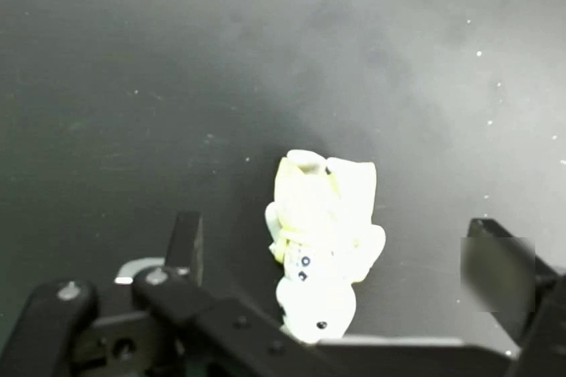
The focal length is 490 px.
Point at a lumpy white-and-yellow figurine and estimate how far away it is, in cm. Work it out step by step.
Location: (325, 222)
Endpoints: (270, 251), (385, 234)
Size in the image = √((385 - 270)² + (251 - 234)²) = 116 px
True size ≈ 4.8 cm
Distance from the camera = focal length · true size / size in the image = 490 · 4.8 / 116 = 20.3 cm
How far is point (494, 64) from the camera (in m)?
0.203
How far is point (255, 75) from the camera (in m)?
0.205
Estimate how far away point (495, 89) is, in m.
0.205
